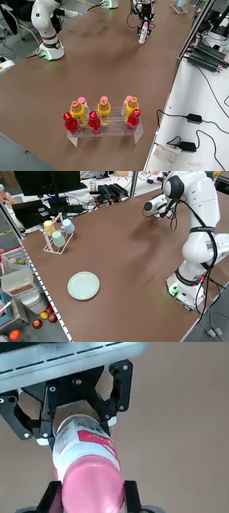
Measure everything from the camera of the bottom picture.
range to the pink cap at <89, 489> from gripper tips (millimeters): 13
